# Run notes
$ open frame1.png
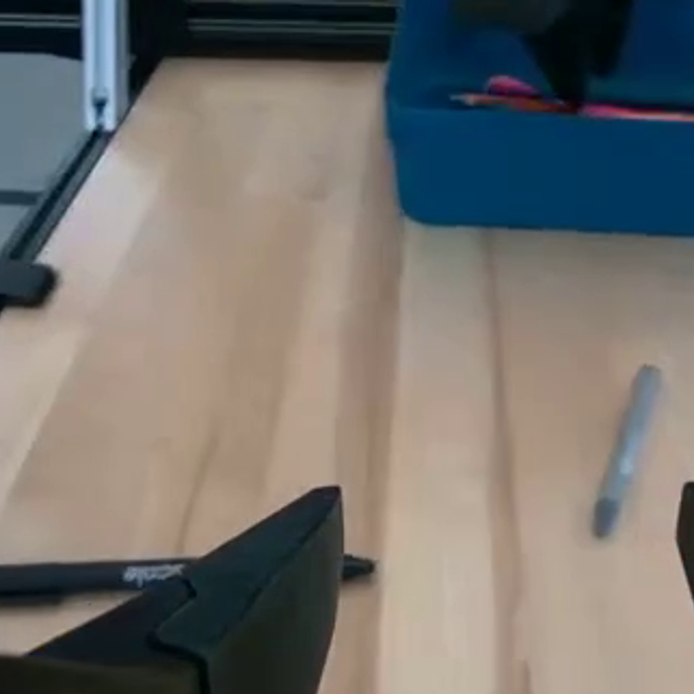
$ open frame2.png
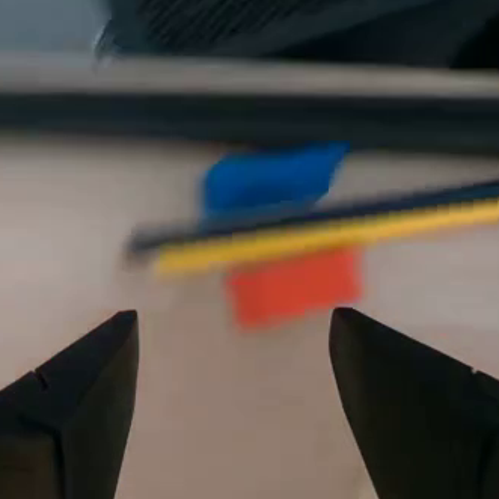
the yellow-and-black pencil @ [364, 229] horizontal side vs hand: Right.
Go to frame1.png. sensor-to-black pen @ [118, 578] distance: 22.9 cm.
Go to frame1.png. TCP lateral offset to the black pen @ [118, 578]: Left: 11.7 cm.
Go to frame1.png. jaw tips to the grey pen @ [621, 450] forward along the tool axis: 15.4 cm.
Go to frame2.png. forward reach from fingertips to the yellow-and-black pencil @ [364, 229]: 7.3 cm.
